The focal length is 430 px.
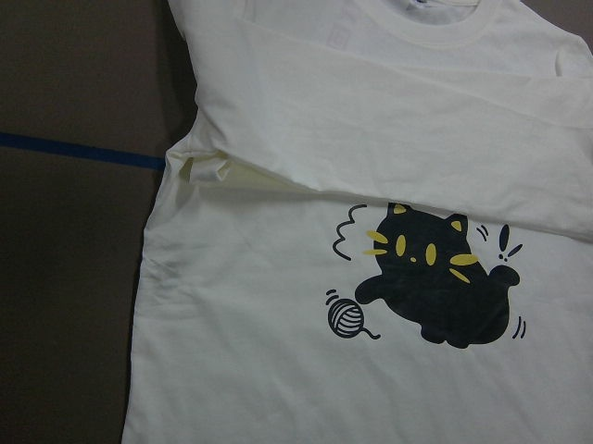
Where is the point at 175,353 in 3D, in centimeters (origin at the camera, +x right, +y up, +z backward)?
(-8.5, -9.1, -30.3)

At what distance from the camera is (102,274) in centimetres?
30.3

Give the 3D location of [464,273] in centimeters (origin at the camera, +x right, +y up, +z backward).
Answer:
(15.1, -4.4, -38.8)

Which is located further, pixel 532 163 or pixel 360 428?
pixel 532 163

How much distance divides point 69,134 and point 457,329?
34.8 centimetres

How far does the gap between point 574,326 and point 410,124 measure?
250mm

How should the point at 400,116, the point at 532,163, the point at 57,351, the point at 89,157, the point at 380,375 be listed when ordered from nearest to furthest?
the point at 57,351
the point at 89,157
the point at 380,375
the point at 400,116
the point at 532,163

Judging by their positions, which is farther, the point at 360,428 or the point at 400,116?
the point at 400,116

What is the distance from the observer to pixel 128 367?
29.5cm

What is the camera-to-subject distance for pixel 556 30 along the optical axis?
50.4cm

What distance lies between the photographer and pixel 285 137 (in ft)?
1.206

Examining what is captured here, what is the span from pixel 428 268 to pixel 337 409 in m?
0.142

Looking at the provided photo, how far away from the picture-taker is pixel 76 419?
279mm

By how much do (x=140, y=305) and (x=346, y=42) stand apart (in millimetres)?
300

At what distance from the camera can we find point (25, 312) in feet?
0.931

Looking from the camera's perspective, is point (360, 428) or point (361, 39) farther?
point (361, 39)

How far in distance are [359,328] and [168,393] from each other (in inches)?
5.96

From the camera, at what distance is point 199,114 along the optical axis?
1.107ft

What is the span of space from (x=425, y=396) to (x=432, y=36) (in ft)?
1.148

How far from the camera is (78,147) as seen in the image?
0.317 meters

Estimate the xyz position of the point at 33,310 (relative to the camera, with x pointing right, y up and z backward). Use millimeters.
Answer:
(-175, -57, -285)

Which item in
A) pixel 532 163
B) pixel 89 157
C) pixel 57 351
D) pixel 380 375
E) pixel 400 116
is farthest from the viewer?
pixel 532 163

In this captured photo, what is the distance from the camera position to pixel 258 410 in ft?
1.014
